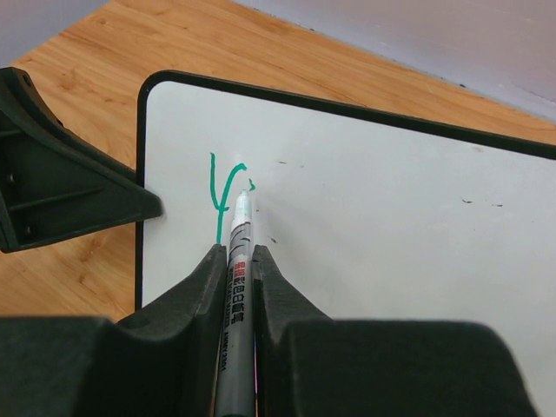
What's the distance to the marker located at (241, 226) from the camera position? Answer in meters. 0.164
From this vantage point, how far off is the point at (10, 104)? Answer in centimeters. 18.0
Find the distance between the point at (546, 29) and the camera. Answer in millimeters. 411
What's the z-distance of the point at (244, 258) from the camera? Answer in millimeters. 136
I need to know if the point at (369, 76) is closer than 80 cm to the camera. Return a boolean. True
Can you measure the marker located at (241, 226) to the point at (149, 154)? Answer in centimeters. 8.5
